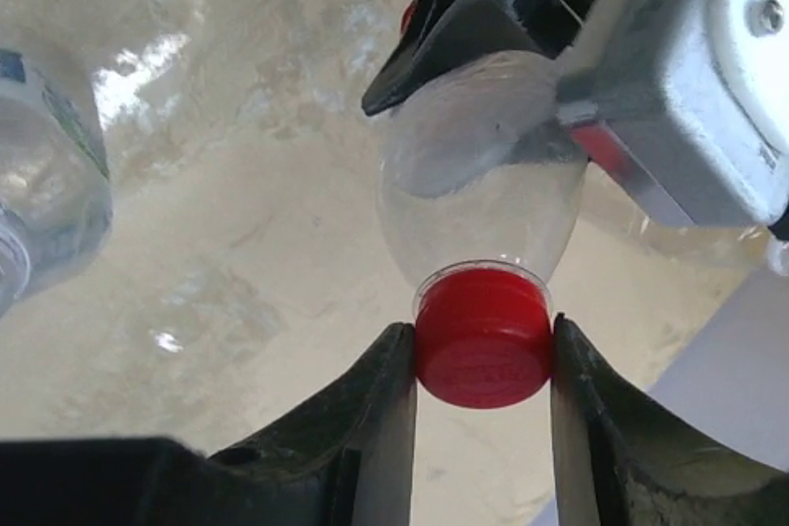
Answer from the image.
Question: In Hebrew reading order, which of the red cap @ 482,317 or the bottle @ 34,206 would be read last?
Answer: the bottle

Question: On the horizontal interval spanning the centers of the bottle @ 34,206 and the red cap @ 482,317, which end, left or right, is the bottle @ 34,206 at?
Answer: left

